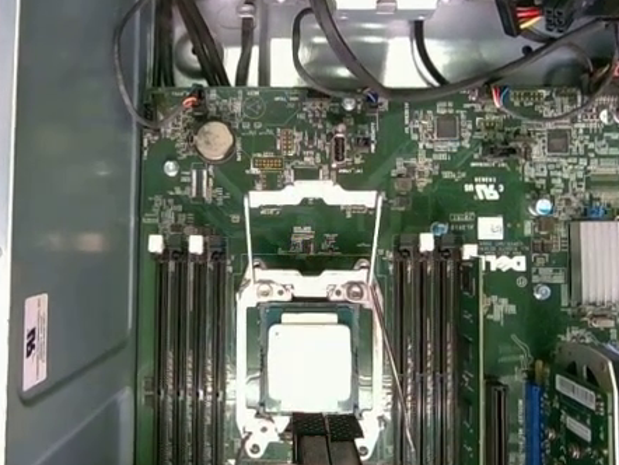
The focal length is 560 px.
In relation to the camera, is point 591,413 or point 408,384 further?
point 408,384

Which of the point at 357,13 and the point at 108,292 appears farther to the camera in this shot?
the point at 108,292

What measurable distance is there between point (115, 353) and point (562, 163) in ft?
0.81

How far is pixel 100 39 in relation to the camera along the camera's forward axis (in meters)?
0.24

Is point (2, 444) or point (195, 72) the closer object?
point (2, 444)

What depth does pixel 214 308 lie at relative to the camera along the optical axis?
289mm

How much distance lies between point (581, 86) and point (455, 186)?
3.35 inches

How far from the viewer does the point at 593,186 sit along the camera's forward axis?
295 millimetres

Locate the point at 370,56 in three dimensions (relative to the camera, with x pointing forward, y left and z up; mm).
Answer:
(308, -34, 99)

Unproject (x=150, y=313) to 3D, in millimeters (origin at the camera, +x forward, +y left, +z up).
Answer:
(291, 84, -42)

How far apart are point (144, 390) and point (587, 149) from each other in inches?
10.45

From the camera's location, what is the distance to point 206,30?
0.30 m

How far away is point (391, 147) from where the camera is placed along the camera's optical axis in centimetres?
29.5

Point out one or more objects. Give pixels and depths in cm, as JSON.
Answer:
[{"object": "cpu cover", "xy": [313, 196], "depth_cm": 29.4}]

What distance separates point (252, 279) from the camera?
0.28 meters

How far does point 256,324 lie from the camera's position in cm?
29.2

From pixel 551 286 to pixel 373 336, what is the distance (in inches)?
3.79

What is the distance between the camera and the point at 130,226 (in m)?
0.28
